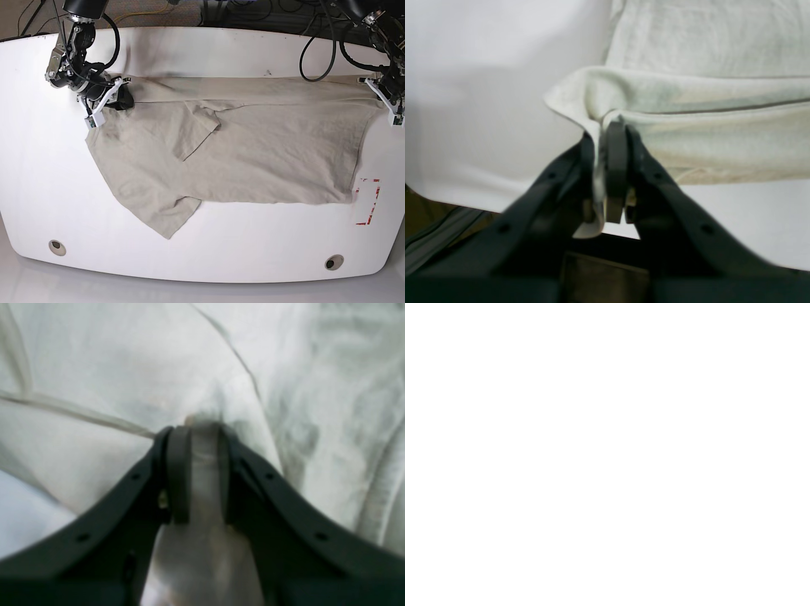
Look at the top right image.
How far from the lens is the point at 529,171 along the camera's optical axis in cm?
21.4

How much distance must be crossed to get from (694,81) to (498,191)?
0.666 ft

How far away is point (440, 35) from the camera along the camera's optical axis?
0.198m

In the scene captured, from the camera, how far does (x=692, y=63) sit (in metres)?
0.146

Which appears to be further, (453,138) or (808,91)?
(453,138)

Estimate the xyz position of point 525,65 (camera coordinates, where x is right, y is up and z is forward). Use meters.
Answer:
(-0.067, 0.071, 0.189)

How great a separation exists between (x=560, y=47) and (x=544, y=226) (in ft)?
0.499

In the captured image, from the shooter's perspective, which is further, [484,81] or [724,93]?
[484,81]

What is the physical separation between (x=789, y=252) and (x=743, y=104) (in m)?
0.130

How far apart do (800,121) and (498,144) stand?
23.4 centimetres

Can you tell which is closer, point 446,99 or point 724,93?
point 724,93

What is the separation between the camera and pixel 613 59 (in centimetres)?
15.2

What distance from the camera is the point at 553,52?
18.1cm

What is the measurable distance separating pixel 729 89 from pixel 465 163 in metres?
0.241

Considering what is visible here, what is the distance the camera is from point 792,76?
138 mm

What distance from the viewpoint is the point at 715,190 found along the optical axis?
17.6 cm

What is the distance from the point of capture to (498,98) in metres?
0.202

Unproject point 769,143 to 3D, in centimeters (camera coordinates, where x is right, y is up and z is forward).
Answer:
(10.6, 0.5, 14.8)

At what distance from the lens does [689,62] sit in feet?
0.479

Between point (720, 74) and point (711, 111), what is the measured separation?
0.92 inches

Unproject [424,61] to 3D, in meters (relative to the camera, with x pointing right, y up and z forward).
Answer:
(-0.166, 0.082, 0.207)
